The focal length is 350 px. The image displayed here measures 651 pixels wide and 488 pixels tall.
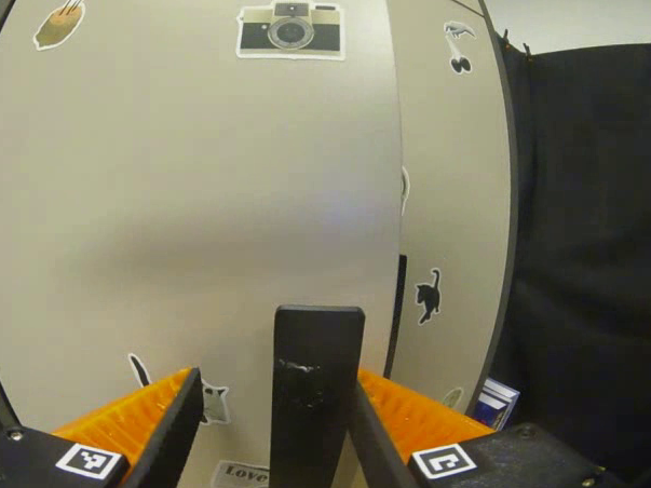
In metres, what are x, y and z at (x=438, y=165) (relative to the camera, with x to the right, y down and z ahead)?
(0.102, -0.075, 0.286)

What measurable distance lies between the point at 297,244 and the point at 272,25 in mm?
116

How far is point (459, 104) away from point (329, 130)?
227 mm

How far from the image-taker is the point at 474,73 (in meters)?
0.306

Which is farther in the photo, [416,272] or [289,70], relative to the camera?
[416,272]

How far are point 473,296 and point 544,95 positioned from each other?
1.101 meters

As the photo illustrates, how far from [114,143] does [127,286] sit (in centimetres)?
7.3

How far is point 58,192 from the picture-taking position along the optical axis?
12.3cm

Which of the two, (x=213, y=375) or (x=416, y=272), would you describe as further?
(x=416, y=272)

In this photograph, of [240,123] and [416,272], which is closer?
[240,123]

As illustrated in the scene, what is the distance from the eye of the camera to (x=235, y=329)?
14.2 cm

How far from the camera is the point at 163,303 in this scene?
0.136m

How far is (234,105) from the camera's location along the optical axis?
13.1 cm

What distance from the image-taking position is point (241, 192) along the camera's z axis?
0.136 m

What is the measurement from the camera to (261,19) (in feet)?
0.417

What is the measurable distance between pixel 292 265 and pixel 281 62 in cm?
10.1

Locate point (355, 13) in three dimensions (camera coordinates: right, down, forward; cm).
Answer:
(2.0, -12.6, 13.3)

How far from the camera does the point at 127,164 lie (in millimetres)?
127

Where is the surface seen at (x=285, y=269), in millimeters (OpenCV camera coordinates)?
(-16, 12, 142)

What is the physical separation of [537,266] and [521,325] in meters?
0.219

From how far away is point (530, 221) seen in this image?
100.0cm
